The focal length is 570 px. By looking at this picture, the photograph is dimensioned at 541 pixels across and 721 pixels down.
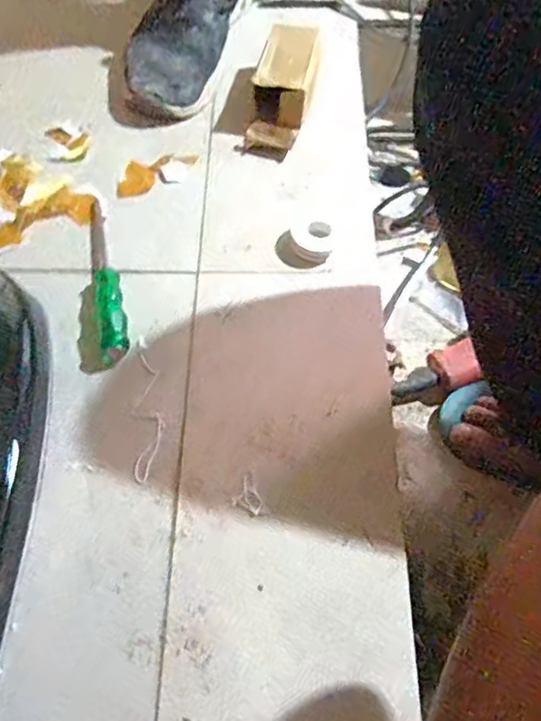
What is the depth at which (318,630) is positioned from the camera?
377 mm

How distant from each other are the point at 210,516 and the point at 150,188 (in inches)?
13.76

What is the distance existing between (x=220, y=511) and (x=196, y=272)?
0.231 meters

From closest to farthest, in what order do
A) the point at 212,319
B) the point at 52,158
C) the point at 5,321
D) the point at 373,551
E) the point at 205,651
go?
the point at 205,651, the point at 373,551, the point at 5,321, the point at 212,319, the point at 52,158

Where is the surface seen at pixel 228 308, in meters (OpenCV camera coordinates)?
(-0.038, -0.046, 0.510)

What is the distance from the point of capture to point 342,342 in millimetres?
505

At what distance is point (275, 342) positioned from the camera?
500mm

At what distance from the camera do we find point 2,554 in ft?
1.226

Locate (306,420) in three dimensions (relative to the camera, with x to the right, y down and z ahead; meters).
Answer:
(0.029, 0.049, 0.463)

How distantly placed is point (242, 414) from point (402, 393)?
0.207 metres

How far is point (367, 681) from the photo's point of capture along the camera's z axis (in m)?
0.360

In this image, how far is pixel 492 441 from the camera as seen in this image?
55.0 centimetres

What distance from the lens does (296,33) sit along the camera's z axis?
64.6 centimetres

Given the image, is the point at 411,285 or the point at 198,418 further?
the point at 411,285

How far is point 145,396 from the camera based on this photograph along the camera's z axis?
0.466 metres

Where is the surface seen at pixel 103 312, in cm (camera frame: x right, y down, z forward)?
(-14.8, -4.2, 49.9)

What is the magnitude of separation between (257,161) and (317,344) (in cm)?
23.2

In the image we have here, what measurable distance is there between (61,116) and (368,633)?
61.2 cm

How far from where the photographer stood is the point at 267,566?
1.293ft

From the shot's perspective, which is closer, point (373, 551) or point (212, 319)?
point (373, 551)

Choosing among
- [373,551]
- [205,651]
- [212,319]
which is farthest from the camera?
[212,319]

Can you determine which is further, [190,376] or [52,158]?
[52,158]

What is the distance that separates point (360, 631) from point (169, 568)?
0.138 meters
